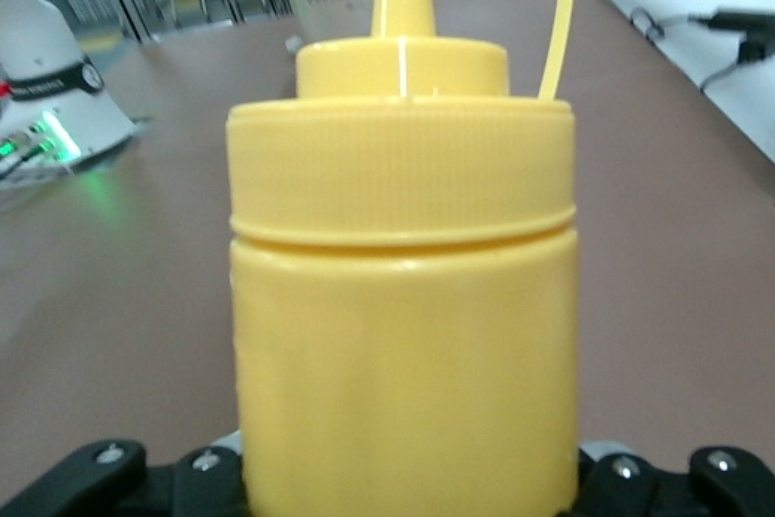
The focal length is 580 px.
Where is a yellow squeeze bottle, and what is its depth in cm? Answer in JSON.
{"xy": [403, 251], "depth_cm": 6.8}
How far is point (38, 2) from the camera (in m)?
0.867
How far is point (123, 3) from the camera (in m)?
1.521
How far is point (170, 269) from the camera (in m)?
0.668
